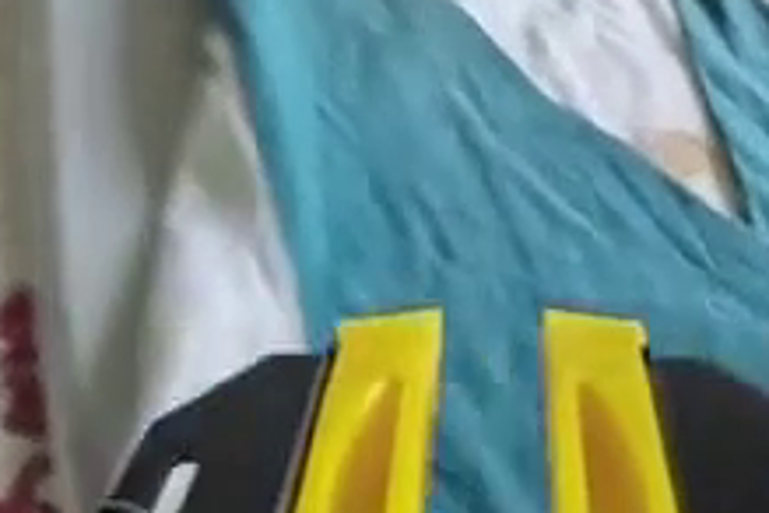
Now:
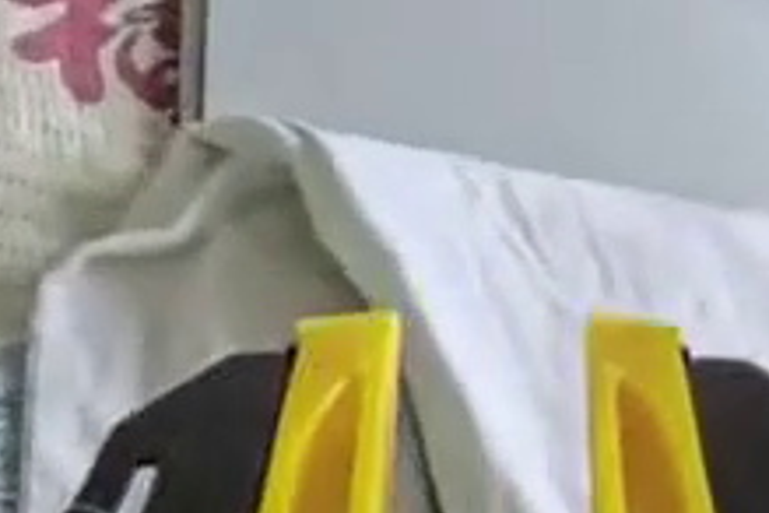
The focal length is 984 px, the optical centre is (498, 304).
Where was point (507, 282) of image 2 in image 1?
out of view
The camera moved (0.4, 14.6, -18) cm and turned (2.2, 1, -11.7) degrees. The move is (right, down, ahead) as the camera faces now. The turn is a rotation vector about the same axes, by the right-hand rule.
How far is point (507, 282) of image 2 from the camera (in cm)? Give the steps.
In image 1: out of view, so can't triangulate
Depth ≈ 45.2 cm
